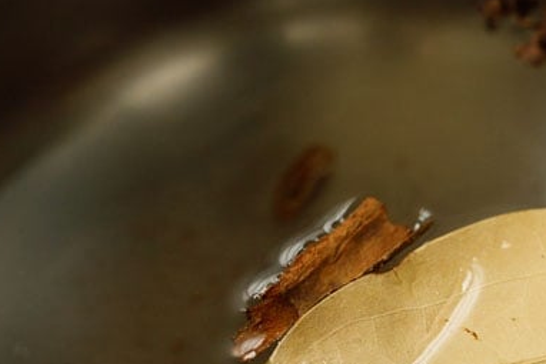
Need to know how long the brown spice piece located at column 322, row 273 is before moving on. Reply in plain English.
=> Estimated 2.8 cm.
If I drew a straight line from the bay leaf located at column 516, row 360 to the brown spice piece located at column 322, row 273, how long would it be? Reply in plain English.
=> They're about 3.1 cm apart.
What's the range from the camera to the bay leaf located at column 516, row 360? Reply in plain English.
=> About 22.4 cm from the camera.
